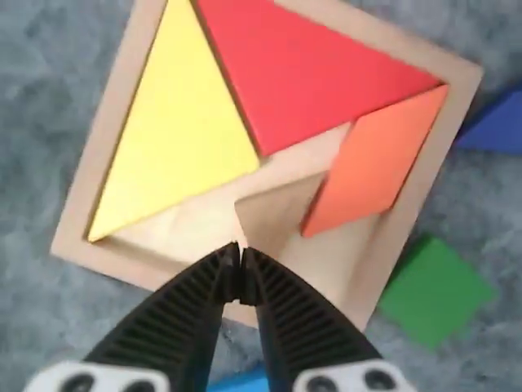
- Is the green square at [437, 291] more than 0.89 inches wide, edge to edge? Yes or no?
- Yes
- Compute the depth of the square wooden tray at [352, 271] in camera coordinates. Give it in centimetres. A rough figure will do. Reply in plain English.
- The range from the camera to the square wooden tray at [352, 271] is 15 centimetres.
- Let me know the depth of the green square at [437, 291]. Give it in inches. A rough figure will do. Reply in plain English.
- The camera sees the green square at [437, 291] at a depth of 6 inches.
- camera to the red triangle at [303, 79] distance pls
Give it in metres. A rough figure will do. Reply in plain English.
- From the lens, the red triangle at [303, 79] is about 0.13 metres away.
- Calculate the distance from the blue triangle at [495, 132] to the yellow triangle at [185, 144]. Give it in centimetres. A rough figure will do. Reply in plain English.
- The blue triangle at [495, 132] and the yellow triangle at [185, 144] are 11 centimetres apart.
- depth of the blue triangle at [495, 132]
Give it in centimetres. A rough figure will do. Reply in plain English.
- The blue triangle at [495, 132] has a depth from the camera of 14 centimetres.
